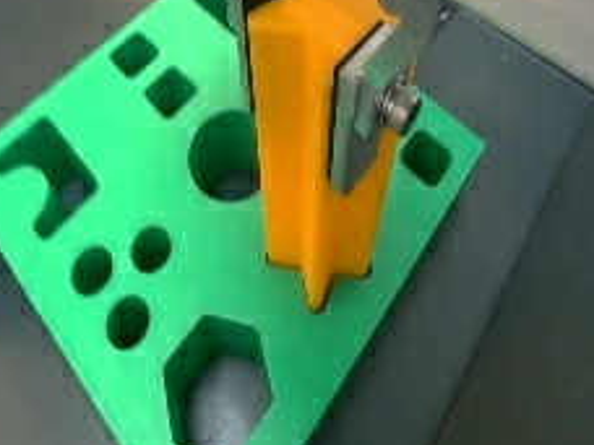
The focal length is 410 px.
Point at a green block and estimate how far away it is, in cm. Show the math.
Location: (95, 196)
Opposite edges: (7, 127), (357, 352)
Apparent size = sqrt((357 - 7)^2 + (352 - 127)^2) = 416 px
Actual size: about 23.7 cm
Distance = focal length * actual size / apparent size = 410 * 23.7 / 416 = 23.4 cm
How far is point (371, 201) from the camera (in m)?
0.17
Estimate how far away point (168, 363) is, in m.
0.20
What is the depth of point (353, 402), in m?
0.24
